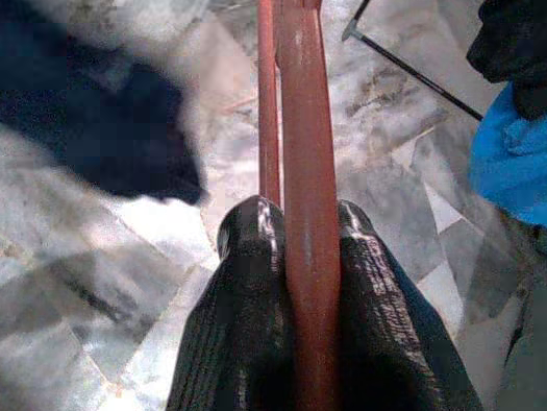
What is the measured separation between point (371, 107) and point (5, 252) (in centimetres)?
92.5

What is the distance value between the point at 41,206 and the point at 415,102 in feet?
3.264

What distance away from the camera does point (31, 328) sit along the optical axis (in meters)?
0.719

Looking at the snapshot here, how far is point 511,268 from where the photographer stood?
3.458 feet

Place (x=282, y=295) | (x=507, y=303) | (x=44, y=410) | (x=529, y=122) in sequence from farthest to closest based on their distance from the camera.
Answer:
(x=507, y=303) → (x=529, y=122) → (x=44, y=410) → (x=282, y=295)

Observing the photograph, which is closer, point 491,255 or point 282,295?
point 282,295

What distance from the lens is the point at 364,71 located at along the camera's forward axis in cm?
122.1

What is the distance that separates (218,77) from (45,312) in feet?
2.161

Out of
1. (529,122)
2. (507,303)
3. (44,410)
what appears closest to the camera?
(44,410)

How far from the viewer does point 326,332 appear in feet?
0.211

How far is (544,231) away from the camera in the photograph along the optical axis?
42.04 inches

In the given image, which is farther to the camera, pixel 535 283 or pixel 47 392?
pixel 535 283

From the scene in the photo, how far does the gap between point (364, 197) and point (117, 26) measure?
743 mm

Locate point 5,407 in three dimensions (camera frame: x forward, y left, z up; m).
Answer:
(0.666, 0.425, -0.320)

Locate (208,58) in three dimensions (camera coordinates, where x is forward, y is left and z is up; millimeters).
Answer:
(1082, 166, 376)

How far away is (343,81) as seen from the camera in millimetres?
1180

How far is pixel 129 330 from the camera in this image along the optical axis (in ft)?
2.502

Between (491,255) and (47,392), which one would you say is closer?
(47,392)

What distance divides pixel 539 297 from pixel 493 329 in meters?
0.121

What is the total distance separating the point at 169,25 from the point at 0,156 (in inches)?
20.95

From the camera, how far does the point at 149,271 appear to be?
32.11 inches

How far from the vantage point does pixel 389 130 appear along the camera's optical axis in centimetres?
114.4

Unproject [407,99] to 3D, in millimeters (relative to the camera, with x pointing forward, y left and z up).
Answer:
(1217, -385, 304)
